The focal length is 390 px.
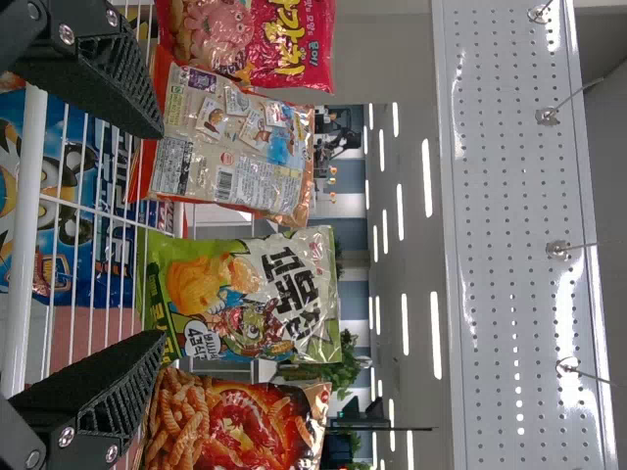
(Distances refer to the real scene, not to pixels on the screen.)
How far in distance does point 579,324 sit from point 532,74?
0.328 m

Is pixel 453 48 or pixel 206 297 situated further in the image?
pixel 453 48

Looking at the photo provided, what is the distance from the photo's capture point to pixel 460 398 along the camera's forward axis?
45.1 cm

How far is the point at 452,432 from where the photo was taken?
446 mm

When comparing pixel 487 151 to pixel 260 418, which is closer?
pixel 260 418

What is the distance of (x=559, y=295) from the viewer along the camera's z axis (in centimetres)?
46.5

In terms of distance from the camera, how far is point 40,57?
4.10 inches

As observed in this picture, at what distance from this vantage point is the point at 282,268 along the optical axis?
0.448 m

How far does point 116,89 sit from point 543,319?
0.499 m

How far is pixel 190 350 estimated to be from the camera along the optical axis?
392 millimetres

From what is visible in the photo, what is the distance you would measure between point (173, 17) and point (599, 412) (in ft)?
2.219

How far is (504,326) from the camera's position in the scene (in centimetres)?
46.1

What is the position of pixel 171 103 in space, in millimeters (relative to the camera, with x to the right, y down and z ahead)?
(-156, -139, 410)

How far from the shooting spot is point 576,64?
51.5cm

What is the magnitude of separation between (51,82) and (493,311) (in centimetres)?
48.1

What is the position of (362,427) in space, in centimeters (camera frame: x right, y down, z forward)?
(69.4, 300.6, 591.1)

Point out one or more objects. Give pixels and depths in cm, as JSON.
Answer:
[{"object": "green-and-white bag", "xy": [245, 300], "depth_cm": 41.8}, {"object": "perforated panel", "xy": [530, 236], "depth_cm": 47.8}]
